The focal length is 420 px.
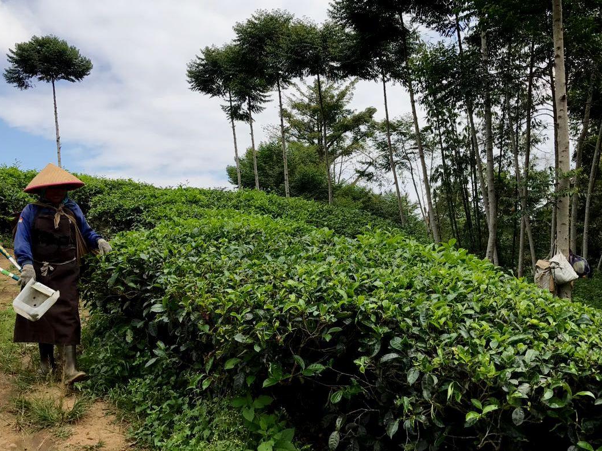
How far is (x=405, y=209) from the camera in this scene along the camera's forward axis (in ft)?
89.8

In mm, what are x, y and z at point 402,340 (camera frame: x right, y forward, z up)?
(494, 2032, -561)

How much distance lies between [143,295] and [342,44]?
14.3 m

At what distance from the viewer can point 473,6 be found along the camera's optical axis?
26.8 feet

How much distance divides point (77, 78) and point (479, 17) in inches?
1259

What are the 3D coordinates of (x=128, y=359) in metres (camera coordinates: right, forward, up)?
(-1.37, 3.32, -1.07)

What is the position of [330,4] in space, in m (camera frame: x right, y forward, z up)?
(0.96, 13.85, 7.35)

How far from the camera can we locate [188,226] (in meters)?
4.22

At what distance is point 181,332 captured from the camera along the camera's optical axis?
2.88 meters

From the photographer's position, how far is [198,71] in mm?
25742

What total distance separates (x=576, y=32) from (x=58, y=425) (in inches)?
361

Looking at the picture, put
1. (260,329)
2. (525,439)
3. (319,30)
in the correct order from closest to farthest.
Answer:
(525,439) < (260,329) < (319,30)

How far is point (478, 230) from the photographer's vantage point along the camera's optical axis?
15.4 m

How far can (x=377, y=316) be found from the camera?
223 centimetres

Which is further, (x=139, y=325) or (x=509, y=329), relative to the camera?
(x=139, y=325)

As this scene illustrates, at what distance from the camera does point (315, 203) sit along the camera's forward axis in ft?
39.9

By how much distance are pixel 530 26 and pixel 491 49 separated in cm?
357

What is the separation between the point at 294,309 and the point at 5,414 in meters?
2.08

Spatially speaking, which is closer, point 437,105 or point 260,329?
point 260,329

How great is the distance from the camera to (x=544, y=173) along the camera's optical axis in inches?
253

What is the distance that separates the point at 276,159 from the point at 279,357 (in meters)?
27.3

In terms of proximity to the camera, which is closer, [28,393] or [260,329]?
[260,329]

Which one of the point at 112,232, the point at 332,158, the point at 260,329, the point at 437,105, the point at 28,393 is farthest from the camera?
the point at 332,158
